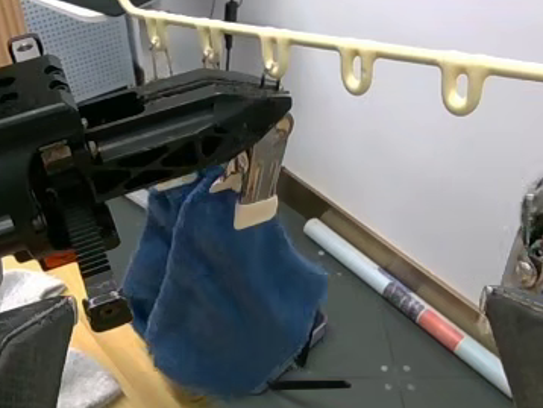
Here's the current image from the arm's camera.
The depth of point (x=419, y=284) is 124.9cm.
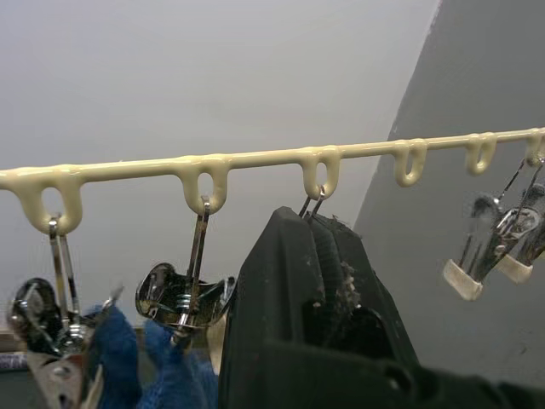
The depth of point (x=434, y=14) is 64.2cm.
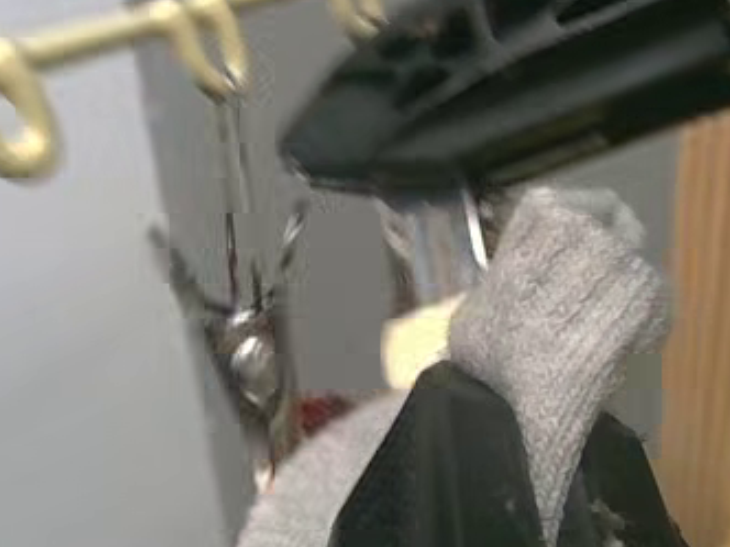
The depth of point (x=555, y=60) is 11.3cm.
